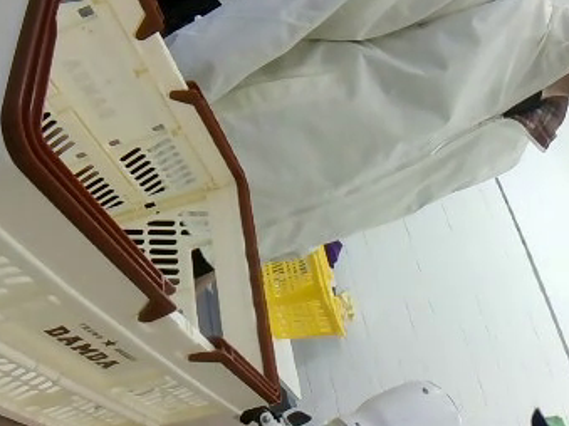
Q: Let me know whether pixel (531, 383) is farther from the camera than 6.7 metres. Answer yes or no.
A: No
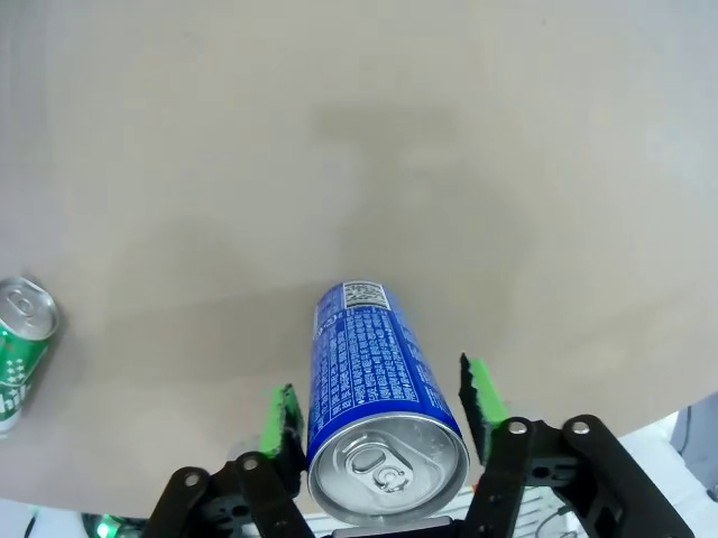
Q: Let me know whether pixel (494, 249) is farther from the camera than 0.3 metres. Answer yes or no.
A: No
